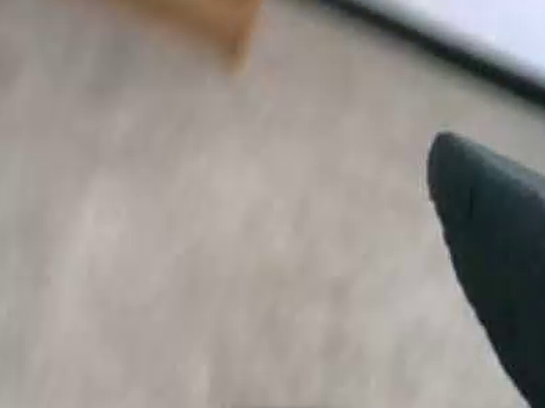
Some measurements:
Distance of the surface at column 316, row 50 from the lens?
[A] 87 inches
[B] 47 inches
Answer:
B
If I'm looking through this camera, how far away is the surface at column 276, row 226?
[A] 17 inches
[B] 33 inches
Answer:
B
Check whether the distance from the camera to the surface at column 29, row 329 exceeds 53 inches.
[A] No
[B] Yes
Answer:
A
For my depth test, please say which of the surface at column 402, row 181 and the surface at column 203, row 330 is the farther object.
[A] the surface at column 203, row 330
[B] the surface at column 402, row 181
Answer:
B
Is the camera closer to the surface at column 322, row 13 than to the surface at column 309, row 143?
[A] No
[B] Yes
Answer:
A
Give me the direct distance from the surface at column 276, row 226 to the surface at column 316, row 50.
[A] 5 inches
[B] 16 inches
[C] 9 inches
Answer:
B
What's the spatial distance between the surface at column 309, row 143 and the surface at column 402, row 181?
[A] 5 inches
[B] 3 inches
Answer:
A
